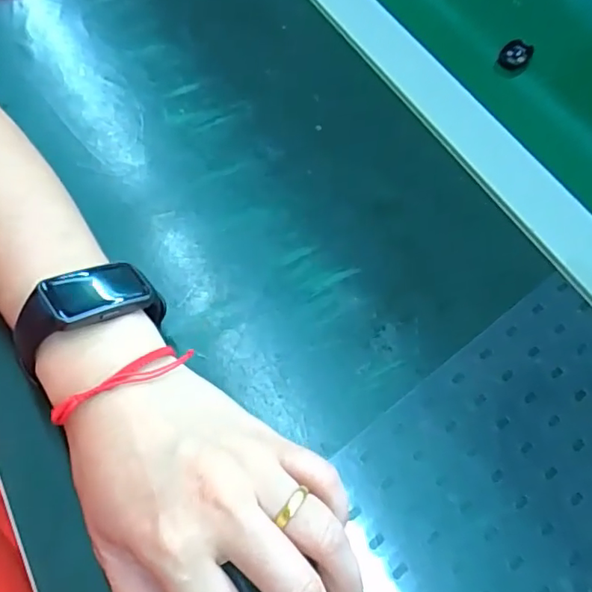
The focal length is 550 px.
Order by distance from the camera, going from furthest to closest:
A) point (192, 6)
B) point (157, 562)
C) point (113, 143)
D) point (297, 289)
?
point (192, 6)
point (113, 143)
point (297, 289)
point (157, 562)

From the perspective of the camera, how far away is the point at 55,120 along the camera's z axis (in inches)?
13.81

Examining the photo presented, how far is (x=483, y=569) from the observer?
0.788 ft

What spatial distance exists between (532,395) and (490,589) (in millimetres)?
92

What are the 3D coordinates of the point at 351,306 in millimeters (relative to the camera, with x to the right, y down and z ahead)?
(30, 5, 297)

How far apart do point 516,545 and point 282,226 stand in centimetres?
19.9

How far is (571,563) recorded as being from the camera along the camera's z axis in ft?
0.792

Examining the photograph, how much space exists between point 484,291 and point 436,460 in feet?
0.326

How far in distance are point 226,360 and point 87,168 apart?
153 millimetres

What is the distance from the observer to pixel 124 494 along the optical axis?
0.651 ft

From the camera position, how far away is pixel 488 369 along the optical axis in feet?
0.926

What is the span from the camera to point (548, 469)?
259 millimetres

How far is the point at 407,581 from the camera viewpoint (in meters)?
0.238

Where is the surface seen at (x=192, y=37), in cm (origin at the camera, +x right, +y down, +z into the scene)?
(-7.5, -18.6, 39.9)

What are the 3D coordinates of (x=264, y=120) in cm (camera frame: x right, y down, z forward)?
(-2.0, -11.4, 35.8)

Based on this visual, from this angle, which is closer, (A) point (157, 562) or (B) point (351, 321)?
(A) point (157, 562)

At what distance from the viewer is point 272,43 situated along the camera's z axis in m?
0.392

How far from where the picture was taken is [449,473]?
0.255 metres

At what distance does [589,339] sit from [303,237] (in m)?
0.163

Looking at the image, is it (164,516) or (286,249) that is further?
(286,249)

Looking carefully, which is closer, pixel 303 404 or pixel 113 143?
pixel 303 404

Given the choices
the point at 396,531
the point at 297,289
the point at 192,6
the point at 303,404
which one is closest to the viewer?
the point at 396,531

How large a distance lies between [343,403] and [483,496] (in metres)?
0.076
